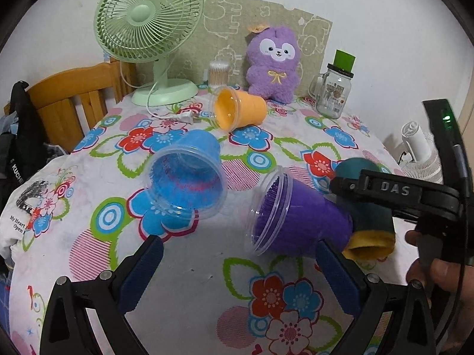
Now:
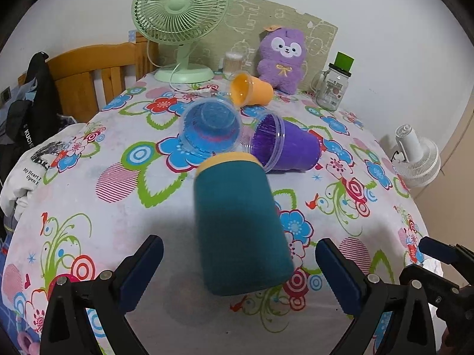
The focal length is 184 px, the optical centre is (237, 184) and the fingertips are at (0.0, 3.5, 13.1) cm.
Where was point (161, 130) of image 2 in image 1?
[132, 178]
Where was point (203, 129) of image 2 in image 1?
[181, 174]
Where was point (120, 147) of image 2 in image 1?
[88, 207]
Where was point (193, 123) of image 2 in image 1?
[166, 172]
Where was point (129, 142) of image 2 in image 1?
[98, 199]
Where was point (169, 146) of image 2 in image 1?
[142, 203]
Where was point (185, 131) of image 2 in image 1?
[156, 186]
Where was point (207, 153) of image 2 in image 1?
[187, 211]
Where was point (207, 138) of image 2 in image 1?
[186, 187]
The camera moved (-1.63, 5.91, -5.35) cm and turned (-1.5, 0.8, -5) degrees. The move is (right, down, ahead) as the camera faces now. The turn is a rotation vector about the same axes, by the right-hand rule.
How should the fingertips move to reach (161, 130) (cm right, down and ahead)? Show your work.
Same point in image 1: (132, 178)
Lens distortion: too large to triangulate
Depth ≈ 25.5 cm
Right of the camera ≈ -11.8 cm
Down from the camera ≈ -8.3 cm
Offset = (right, down, depth) - fingertips = (-11.8, -8.3, 25.5) - (0.0, 3.5, 13.1) = (-11.8, -11.8, 12.4) cm
If I closed now, would that point be between the fingertips? no
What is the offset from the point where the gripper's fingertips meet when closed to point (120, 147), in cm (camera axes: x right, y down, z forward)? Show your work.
Same point in image 1: (88, 207)
Lens distortion: too large to triangulate
Depth ≈ 21.6 cm
Right of the camera ≈ -16.6 cm
Down from the camera ≈ -5.2 cm
Offset = (right, down, depth) - fingertips = (-16.6, -5.2, 21.6) - (0.0, 3.5, 13.1) = (-16.6, -8.7, 8.5) cm
If I closed now, would that point be between the fingertips? no
